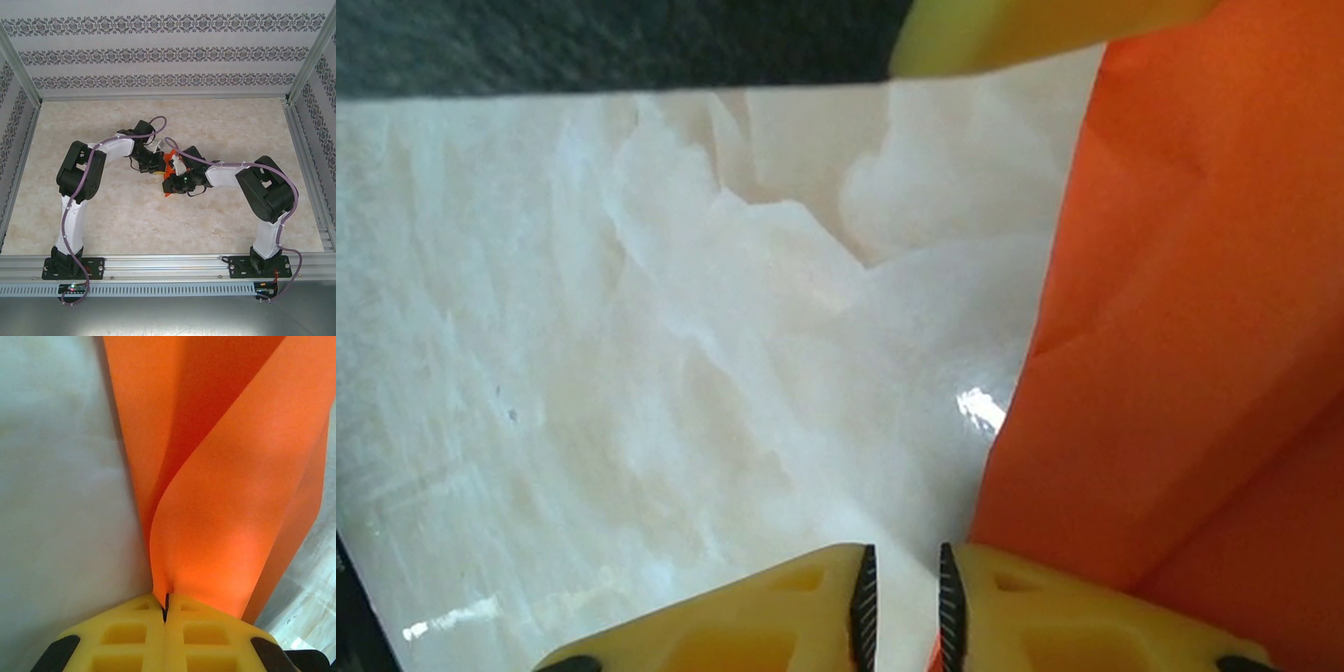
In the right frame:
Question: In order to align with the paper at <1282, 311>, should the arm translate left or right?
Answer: right

